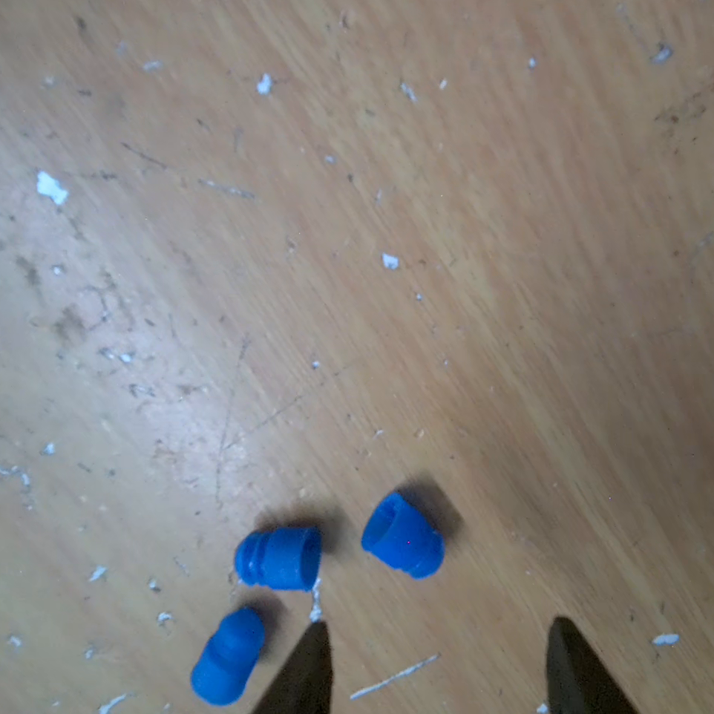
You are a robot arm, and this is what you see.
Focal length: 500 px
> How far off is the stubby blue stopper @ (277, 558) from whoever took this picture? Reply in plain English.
The distance between the lens and the stubby blue stopper @ (277, 558) is 5.2 in.
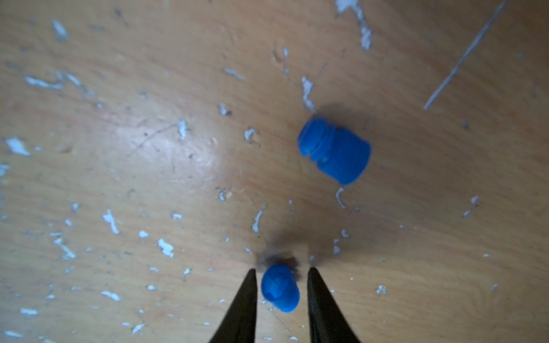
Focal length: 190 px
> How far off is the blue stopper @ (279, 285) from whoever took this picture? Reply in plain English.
The distance between the lens and the blue stopper @ (279, 285) is 3.6 in.
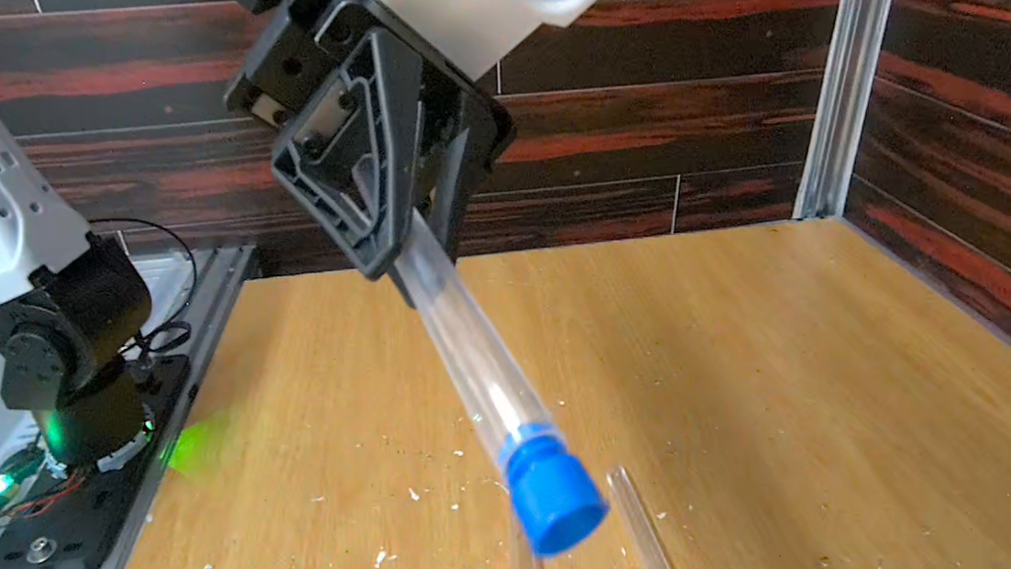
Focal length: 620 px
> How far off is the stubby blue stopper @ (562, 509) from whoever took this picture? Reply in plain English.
The distance between the lens and the stubby blue stopper @ (562, 509) is 4.6 in.
